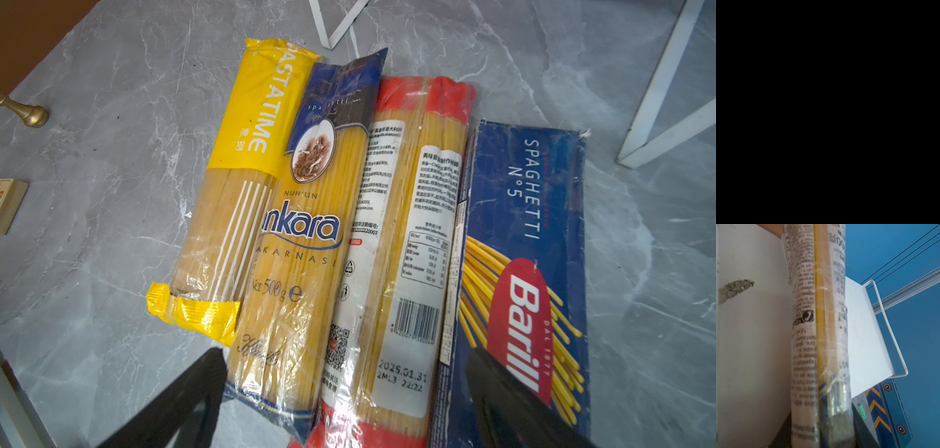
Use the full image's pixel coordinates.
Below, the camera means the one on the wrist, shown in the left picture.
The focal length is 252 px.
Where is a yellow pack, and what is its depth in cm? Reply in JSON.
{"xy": [239, 194], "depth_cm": 20.2}
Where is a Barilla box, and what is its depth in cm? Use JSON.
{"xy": [543, 194], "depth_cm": 15.8}
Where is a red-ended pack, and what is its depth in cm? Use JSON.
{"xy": [406, 233], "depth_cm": 17.0}
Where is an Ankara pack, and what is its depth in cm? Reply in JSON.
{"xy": [306, 239], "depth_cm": 17.5}
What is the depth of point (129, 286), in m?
0.235
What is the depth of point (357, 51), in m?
0.271
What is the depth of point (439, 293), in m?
0.161
